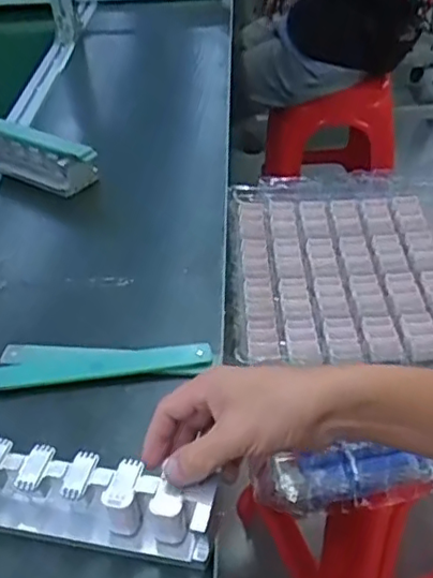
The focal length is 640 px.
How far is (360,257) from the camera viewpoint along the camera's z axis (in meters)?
0.83

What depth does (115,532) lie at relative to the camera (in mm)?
433

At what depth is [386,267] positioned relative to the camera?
806 mm

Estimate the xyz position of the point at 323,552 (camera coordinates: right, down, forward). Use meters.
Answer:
(0.166, 0.410, 0.976)

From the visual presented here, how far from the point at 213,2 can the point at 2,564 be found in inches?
55.88

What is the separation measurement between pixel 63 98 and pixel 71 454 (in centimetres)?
93.4

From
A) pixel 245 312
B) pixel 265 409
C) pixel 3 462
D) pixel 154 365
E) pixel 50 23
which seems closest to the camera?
pixel 265 409

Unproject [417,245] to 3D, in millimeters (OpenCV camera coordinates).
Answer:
(261, -56, 840)

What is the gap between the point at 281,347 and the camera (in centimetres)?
69.9

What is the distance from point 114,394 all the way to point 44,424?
64mm

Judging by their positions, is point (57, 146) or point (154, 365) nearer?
point (154, 365)

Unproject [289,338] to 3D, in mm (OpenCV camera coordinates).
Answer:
(81, 55, 711)

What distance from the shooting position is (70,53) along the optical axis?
128.8cm

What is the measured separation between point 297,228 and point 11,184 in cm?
38.8

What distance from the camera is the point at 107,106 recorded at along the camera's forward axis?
141.4cm

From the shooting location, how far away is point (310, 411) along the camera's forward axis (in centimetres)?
39.6

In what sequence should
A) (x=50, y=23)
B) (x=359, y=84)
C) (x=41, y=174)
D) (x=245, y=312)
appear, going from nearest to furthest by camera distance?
(x=245, y=312)
(x=41, y=174)
(x=50, y=23)
(x=359, y=84)

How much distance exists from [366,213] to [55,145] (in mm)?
421

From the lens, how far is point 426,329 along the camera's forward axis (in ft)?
2.32

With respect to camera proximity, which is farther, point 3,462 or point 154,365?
point 154,365

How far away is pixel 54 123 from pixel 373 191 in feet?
2.23

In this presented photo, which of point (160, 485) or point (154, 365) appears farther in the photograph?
point (154, 365)

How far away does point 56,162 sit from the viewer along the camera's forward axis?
2.667 feet
